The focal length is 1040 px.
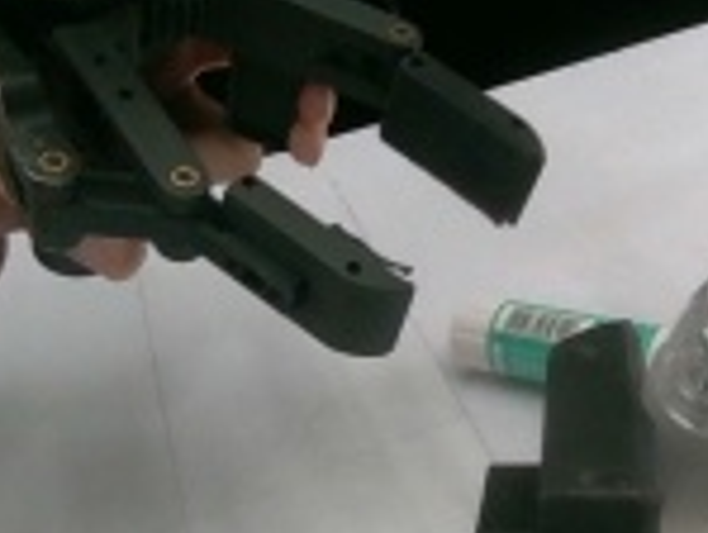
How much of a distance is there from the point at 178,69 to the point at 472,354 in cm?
12.4

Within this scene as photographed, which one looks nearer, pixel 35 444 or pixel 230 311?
pixel 35 444

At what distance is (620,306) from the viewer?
361 millimetres

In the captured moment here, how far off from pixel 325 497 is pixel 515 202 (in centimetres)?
12.4

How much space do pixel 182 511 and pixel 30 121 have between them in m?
0.158

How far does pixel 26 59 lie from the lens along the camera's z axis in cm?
23.4

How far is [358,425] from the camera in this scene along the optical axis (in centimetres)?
34.6

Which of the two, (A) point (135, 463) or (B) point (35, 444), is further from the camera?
(B) point (35, 444)

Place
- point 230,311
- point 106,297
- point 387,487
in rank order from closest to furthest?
point 387,487 < point 230,311 < point 106,297

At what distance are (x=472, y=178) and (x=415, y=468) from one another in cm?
11.2

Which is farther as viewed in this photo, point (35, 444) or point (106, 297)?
point (106, 297)

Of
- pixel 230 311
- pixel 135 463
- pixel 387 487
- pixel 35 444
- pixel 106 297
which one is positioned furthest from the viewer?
pixel 106 297

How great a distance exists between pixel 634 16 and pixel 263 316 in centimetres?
79.8

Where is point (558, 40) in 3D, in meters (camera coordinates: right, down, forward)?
(0.211, -0.234, 1.072)

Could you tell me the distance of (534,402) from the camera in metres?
0.330

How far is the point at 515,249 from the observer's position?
413 mm

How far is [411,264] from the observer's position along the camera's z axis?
0.424 metres

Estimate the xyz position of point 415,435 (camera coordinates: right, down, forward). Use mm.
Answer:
(20, 54, 333)

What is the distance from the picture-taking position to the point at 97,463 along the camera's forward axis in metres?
0.366

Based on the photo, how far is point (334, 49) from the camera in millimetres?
252

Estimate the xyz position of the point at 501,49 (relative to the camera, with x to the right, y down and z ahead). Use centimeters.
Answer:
(15.0, -21.8, 105.8)

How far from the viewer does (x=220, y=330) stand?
1.368ft

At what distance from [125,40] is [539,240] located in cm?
21.5
